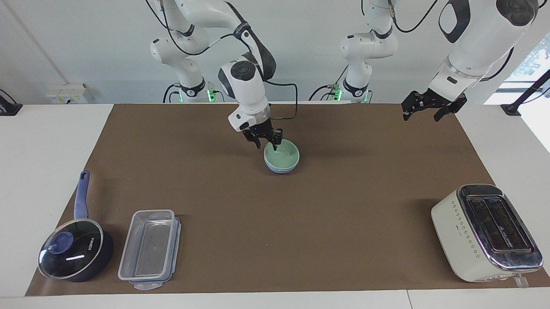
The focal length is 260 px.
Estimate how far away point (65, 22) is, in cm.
150.5
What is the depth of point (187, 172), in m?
1.02
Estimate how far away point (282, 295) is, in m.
0.78
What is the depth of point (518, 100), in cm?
123.2
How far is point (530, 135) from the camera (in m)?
1.18
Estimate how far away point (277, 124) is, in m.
1.17
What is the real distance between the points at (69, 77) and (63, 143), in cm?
100.6
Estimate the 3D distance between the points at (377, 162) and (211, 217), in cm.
67.8
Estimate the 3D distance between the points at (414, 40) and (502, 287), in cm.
146.1
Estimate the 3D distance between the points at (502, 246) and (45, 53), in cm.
241.8
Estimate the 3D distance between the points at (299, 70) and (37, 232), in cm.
161.6
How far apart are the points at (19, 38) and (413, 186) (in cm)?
227.9
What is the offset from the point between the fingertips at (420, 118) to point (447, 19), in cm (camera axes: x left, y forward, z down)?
4.9, -19.9, -18.9
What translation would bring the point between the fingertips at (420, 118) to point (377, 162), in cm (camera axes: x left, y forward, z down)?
1.0, 29.0, 13.7
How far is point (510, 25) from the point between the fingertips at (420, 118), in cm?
32.7
